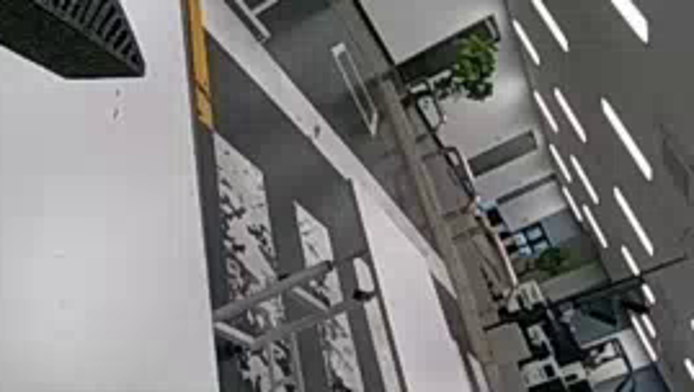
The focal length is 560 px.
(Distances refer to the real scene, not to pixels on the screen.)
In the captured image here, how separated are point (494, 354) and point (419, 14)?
5.018 m

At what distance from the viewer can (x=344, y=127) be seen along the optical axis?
17.121 feet

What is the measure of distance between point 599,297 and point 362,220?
5.699m

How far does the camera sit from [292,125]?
3834 millimetres

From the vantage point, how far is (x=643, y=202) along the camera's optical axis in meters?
7.115

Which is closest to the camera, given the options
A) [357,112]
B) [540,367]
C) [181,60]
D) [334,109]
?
[181,60]

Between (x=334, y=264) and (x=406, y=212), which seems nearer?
(x=334, y=264)

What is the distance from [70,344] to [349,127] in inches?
196.71

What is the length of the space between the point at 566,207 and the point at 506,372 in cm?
396.0

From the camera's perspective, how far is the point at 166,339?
1.789ft

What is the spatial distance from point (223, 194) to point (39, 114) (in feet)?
6.378

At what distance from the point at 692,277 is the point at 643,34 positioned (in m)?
3.337

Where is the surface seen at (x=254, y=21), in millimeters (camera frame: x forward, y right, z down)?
(3844, -621, -1162)

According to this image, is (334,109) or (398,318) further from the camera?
(334,109)

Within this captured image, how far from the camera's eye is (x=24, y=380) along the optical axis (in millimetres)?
389

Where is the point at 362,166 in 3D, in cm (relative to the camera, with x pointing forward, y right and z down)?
(517.1, 14.2, -26.4)

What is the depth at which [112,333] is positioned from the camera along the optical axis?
485 mm

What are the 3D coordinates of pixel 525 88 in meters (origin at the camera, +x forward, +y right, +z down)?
(9.074, 2.851, -1.704)

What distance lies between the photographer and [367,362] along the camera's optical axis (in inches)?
123.13

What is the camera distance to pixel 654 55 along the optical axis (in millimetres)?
5002

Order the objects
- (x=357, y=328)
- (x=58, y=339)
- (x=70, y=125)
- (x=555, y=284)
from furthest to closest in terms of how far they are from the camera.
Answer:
(x=555, y=284)
(x=357, y=328)
(x=70, y=125)
(x=58, y=339)

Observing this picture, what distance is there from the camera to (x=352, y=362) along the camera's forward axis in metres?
2.940

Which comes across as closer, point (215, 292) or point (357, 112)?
point (215, 292)
